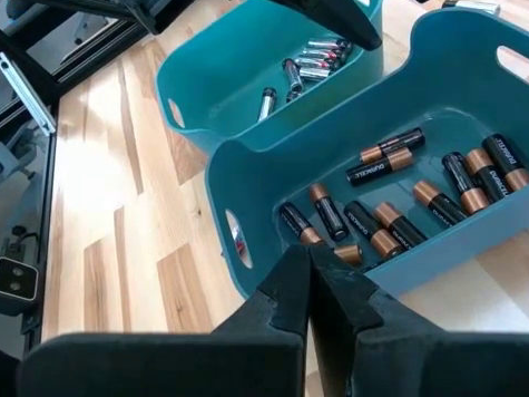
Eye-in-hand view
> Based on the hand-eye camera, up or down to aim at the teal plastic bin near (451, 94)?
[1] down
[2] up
2
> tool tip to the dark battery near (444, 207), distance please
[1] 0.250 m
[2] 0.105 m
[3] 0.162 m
3
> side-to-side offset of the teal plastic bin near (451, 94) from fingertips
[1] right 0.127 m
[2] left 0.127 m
1
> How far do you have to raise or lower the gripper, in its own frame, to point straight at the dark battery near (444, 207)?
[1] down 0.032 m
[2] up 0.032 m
1
